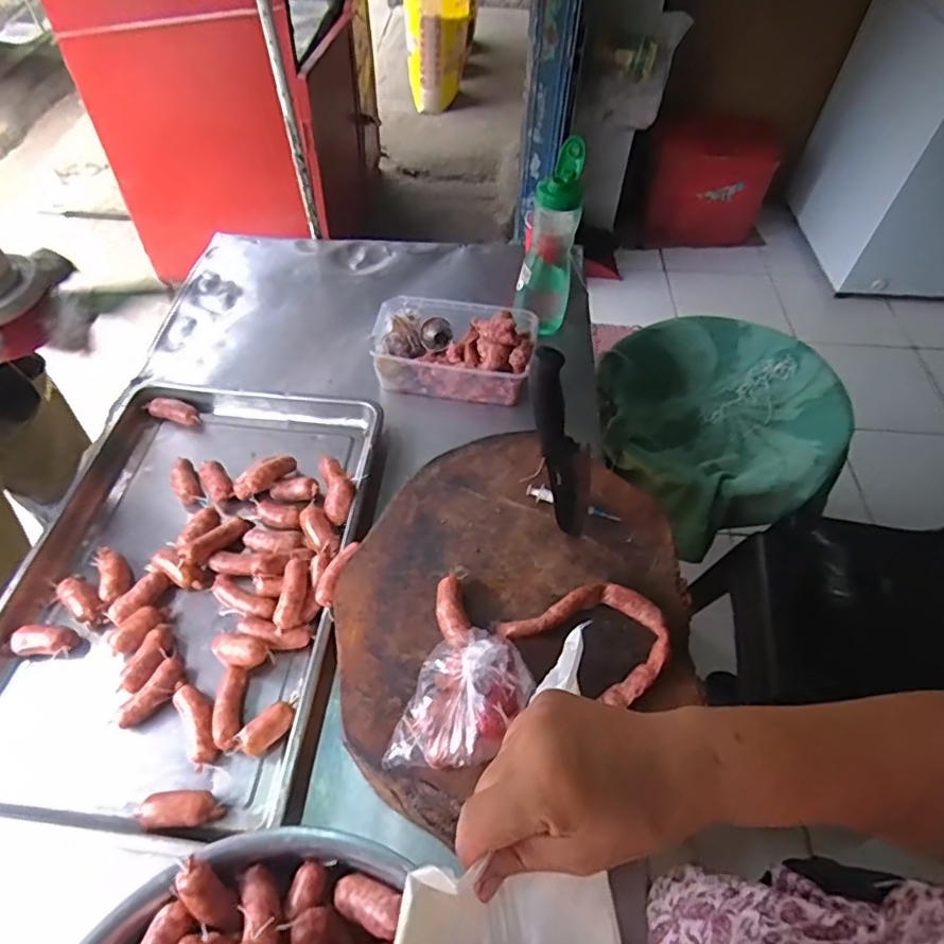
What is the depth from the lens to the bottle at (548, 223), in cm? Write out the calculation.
Edges: (570, 136), (539, 336)
True span across the view: about 31.9 cm
Span in the image = sqrt((570 - 539)^2 + (336 - 136)^2) = 202 px
Focal length: about 590 px
Distance from the camera = focal length * true span / span in the image = 590 * 31.9 / 202 = 93.2 cm
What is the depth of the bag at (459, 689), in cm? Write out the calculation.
Edges: (492, 633), (433, 769)
True span across the view: about 13.2 cm
Span in the image = sqrt((492 - 433)^2 + (769 - 633)^2) = 148 px
Distance from the camera = focal length * true span / span in the image = 590 * 13.2 / 148 = 52.6 cm
